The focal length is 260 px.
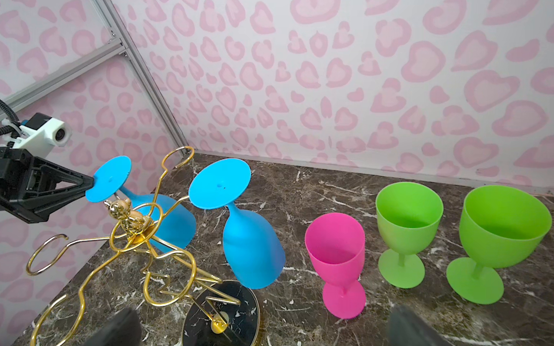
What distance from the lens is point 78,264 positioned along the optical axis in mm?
740

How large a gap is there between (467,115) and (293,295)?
0.47 m

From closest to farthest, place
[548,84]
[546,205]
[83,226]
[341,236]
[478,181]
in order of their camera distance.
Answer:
[341,236], [548,84], [546,205], [478,181], [83,226]

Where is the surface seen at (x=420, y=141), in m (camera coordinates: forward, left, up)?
(0.598, -0.321, 0.065)

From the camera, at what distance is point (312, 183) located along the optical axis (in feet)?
2.27

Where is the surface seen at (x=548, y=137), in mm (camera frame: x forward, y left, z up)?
(491, -485, 59)

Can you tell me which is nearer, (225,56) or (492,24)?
(492,24)

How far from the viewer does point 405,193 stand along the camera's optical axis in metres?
0.41

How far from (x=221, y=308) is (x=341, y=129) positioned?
475 mm

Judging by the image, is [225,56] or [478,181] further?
[225,56]

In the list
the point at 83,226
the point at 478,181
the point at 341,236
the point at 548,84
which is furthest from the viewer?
the point at 83,226

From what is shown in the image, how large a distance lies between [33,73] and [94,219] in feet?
1.32

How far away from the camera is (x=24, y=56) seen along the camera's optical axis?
1.931 feet

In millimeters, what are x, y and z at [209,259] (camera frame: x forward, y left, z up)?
(603, 162, -192)

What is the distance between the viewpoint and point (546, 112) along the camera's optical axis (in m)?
0.47

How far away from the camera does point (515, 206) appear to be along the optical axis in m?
0.36

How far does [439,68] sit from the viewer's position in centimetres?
49.4

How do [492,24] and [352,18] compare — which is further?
[352,18]

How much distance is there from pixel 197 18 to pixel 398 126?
54.2 cm

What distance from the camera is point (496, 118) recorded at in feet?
1.66

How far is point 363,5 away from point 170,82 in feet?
2.01

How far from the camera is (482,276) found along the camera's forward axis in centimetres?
44.0

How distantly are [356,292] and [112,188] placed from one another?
0.43 m
